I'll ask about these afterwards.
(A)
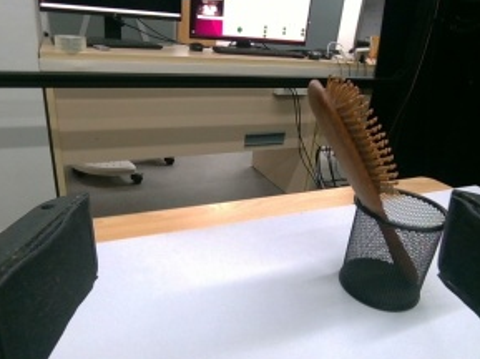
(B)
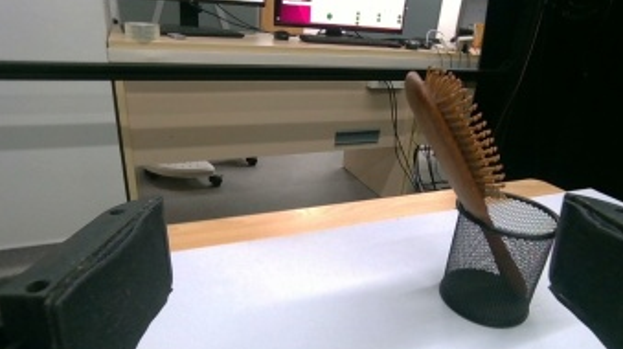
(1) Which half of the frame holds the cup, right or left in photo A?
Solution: right
